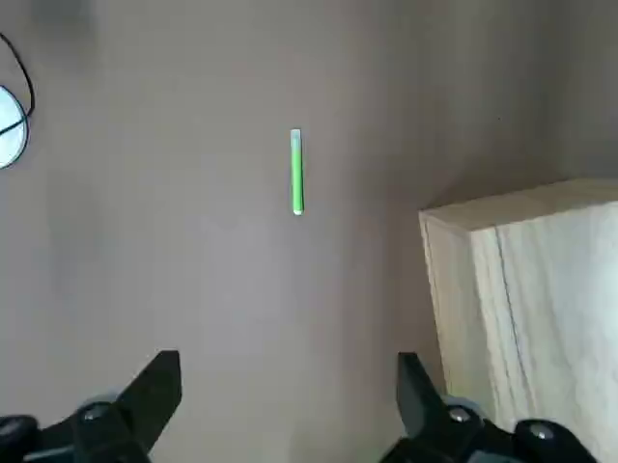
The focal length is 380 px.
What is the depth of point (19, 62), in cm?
57.5
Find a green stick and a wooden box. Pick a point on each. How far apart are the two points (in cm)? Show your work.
Green stick: at (294, 134), depth ≈ 58.7 cm
Wooden box: at (522, 262), depth ≈ 41.1 cm
Gap across the image ≈ 32.1 cm
Depth gap = 58.7 − 41.1 = 17.6 cm
Distance = √(gap across the image² + depth gap²) = √(32.1² + 17.6²) = 36.6 cm
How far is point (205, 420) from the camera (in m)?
0.668
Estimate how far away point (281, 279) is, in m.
0.624
